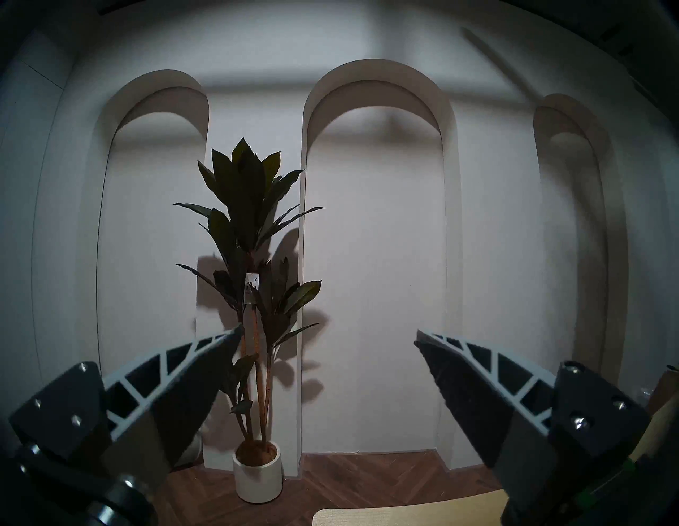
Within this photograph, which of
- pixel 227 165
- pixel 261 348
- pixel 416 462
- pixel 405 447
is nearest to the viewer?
pixel 227 165

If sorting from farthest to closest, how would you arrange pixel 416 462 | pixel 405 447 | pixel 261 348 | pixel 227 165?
1. pixel 405 447
2. pixel 416 462
3. pixel 261 348
4. pixel 227 165

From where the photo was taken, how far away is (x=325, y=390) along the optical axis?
55.06 inches

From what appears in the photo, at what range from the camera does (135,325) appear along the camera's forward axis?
1379mm

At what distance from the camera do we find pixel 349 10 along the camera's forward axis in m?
1.28

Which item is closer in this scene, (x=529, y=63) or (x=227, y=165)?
(x=227, y=165)

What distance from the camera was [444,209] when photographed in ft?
4.69

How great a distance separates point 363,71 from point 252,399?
1.81m

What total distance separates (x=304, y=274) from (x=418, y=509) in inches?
47.42

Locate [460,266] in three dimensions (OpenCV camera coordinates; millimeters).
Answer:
(637, 29, 1258)

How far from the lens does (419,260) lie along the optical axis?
56.07 inches

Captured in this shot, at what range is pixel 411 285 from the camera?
4.657 ft

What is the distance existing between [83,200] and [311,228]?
1.37m

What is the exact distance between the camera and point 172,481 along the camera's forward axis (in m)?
1.00

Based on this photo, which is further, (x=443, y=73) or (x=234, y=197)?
(x=443, y=73)

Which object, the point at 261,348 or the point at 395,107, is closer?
the point at 261,348

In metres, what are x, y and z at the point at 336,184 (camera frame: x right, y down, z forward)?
(0.019, -0.432, 1.439)

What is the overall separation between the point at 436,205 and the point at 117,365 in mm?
2154

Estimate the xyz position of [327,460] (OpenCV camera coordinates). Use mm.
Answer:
(-32, 1106, 1312)

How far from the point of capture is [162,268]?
54.69 inches

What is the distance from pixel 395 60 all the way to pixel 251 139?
89.3 centimetres

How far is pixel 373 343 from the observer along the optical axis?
140.8 cm

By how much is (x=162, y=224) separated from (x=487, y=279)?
5.866 ft
